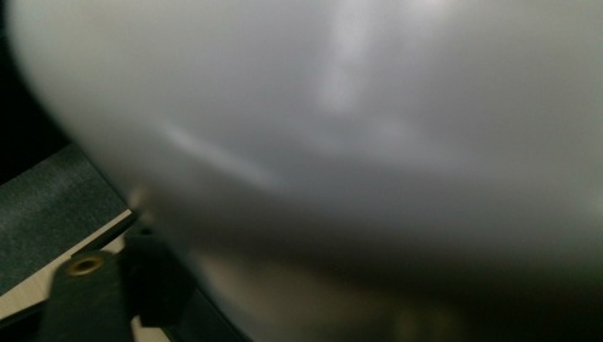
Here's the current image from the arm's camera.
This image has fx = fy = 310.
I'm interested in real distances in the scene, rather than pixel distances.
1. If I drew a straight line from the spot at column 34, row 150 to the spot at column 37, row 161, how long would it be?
4.9 cm
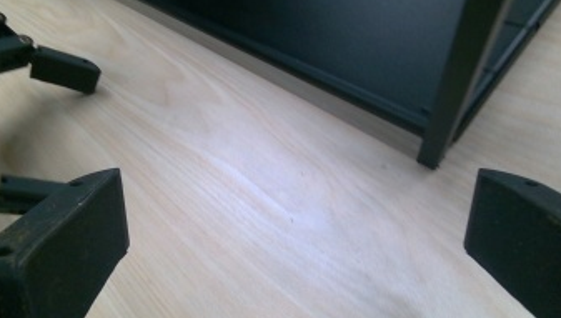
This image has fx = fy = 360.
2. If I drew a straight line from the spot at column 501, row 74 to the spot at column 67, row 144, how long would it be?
23.9 cm
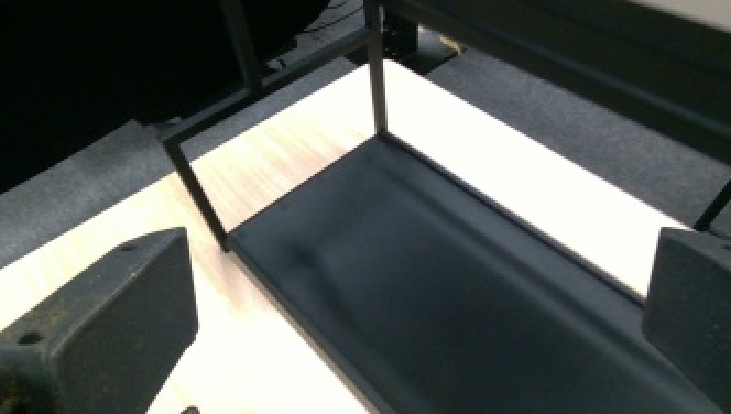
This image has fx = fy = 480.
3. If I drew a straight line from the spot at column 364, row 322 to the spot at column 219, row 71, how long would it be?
120.5 cm
